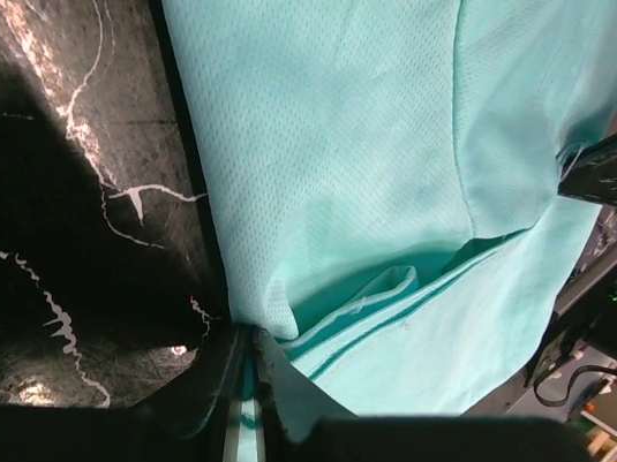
Is the teal cloth at (384, 141) leftwards compared to the claw? Write 1 for yes and 0 for no.
=> 0
How much farther forward along the approach axis is the teal cloth at (384, 141) than the fingertips? Roughly is fine. Answer in a sentence.
=> Looking down the gripper's axis, the fingertips are behind the teal cloth at (384, 141) by 3cm.
